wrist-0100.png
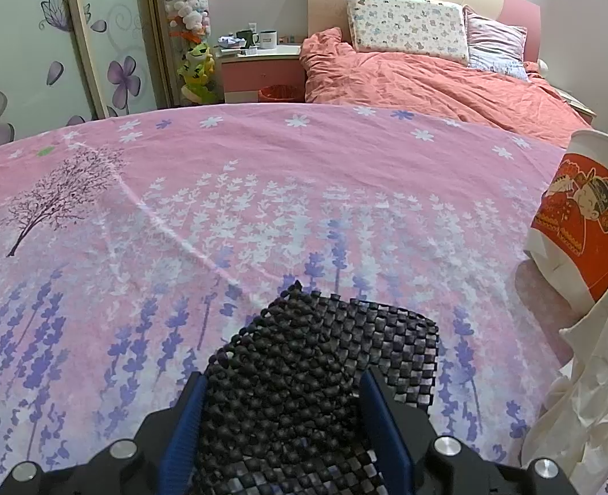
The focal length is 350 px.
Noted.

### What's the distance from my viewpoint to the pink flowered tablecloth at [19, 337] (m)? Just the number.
0.132

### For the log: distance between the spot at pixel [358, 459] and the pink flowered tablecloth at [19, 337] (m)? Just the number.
0.169

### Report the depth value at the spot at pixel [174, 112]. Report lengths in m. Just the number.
0.322

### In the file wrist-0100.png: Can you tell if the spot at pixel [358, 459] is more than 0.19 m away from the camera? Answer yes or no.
No

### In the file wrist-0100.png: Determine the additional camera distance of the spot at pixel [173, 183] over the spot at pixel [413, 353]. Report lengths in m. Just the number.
0.098

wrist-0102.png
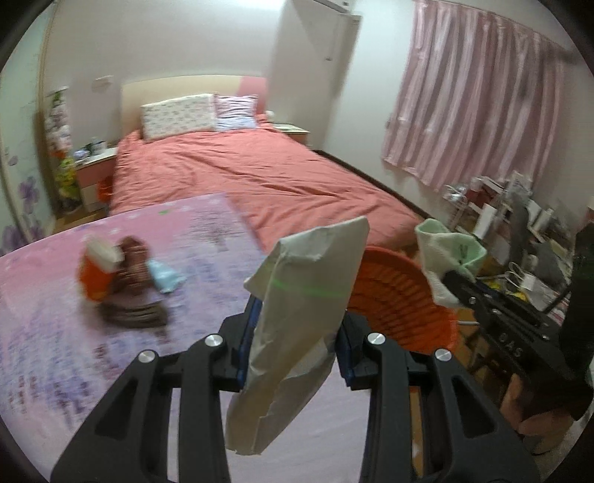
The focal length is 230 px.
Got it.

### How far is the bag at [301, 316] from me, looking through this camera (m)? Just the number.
0.081

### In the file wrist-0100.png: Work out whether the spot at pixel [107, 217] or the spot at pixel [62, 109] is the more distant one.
spot at pixel [62, 109]

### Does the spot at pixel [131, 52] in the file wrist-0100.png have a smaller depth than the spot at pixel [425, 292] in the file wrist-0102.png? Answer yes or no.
No

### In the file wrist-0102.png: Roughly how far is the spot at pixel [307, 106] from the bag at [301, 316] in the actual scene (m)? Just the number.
2.903

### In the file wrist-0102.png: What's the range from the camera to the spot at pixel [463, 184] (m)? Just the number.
1.508

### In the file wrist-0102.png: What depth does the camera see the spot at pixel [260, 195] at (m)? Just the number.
1.011

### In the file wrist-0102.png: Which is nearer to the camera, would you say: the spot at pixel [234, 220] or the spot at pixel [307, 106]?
spot at pixel [234, 220]

